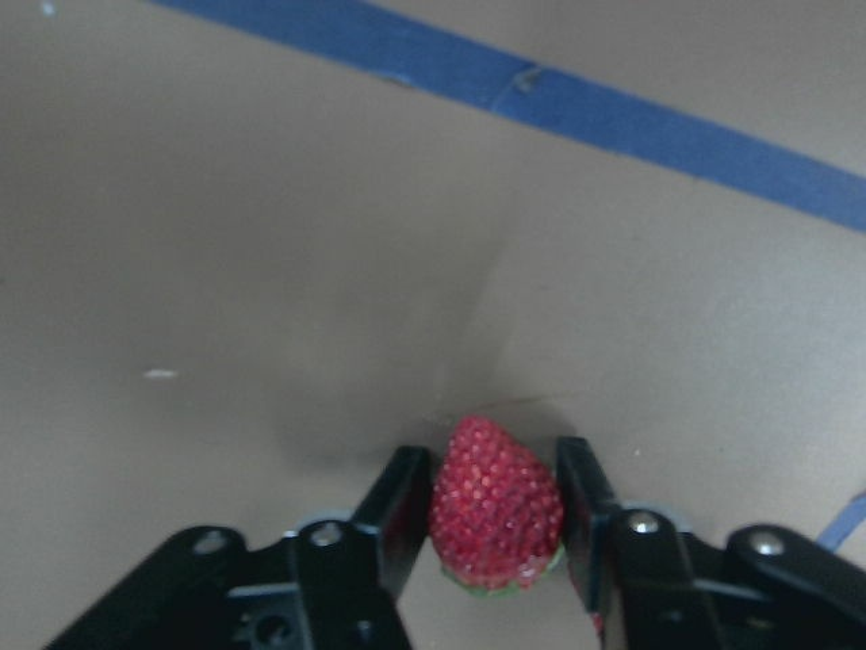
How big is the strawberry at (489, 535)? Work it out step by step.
Real size ≈ 3.2 cm
Opposite edges: (470, 589), (521, 445)
Size in pixels = √((521 - 470)² + (589 - 445)²) = 153 px
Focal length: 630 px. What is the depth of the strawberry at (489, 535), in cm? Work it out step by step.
Distance = focal length × real size / size in pixels = 630 × 3.2 / 153 = 13.2 cm
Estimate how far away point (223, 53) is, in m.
0.097
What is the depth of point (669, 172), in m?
0.116
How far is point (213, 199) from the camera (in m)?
0.109
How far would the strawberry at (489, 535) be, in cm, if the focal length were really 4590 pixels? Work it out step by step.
Distance = focal length × real size / size in pixels = 4590 × 3.2 / 153 = 96.0 cm
